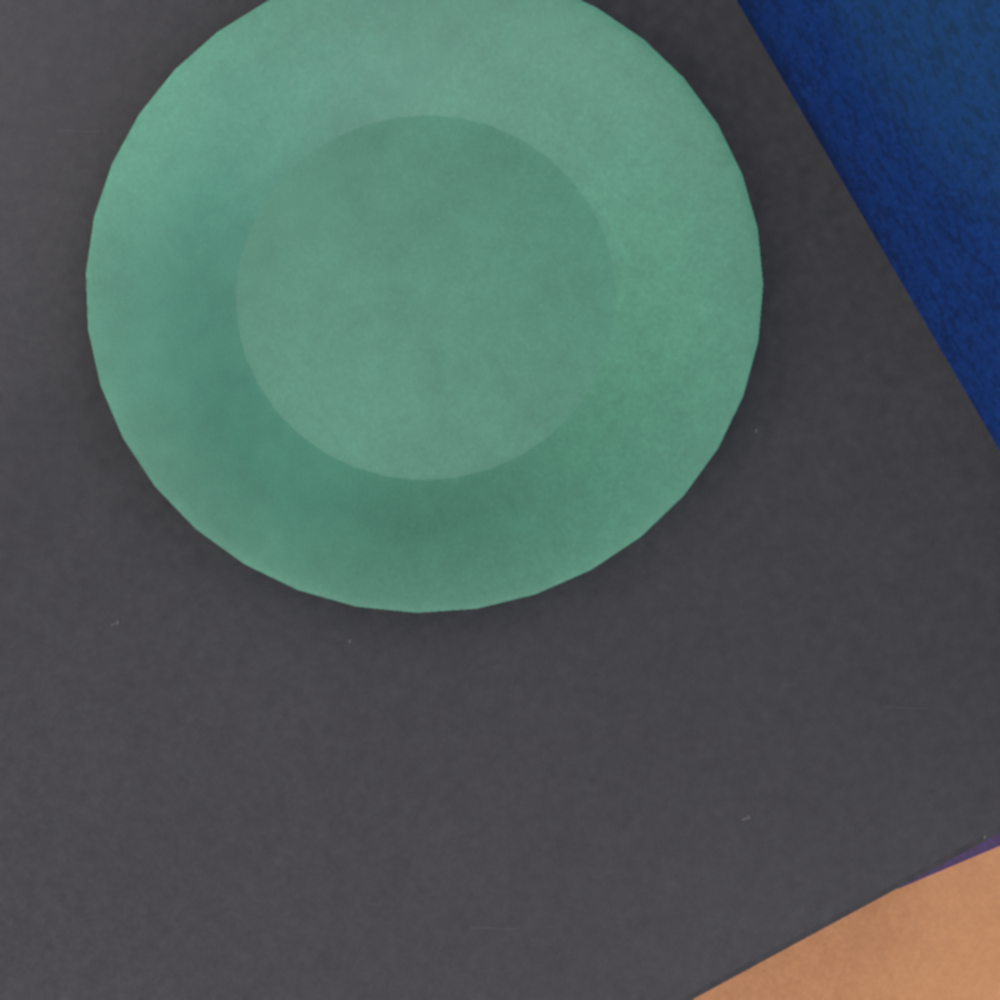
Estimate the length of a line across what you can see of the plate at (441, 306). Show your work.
Real size ≈ 22.5 cm
Endpoints: (87, 306), (760, 306)
Size in pixels = 760 - 87 = 673 px
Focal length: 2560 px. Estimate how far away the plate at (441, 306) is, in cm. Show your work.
Distance = focal length * real size / size in pixels = 2560 * 22.5 / 673 = 85.6 cm
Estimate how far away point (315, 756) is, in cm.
84.3
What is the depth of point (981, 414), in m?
0.866
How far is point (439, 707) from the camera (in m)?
0.847
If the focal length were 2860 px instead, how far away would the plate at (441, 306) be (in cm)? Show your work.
Distance = focal length * real size / size in pixels = 2860 * 22.5 / 673 = 95.6 cm
